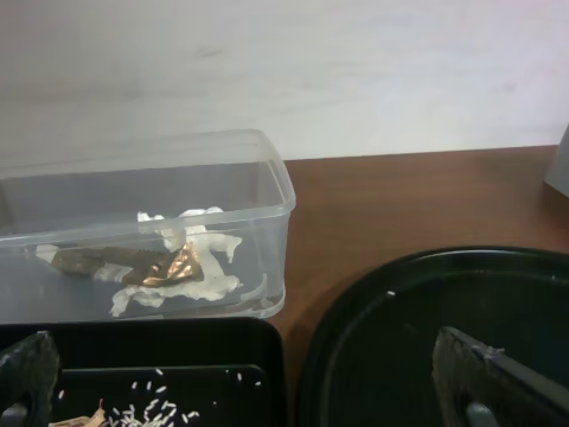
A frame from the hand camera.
<question>Sideways distance, fingertips to the black tray at <536, 301>? Use a full sentence.</question>
<answer>The lateral move that lines the hand up with the black tray at <536, 301> is 0.246 meters right.</answer>
<question>How far past the fingertips, in the pointing direction, is the black tray at <536, 301>? Use a full sentence.</question>
<answer>The forward offset of the black tray at <536, 301> from the gripper's fingertips along the gripper's pointing direction is 0.190 meters.</answer>
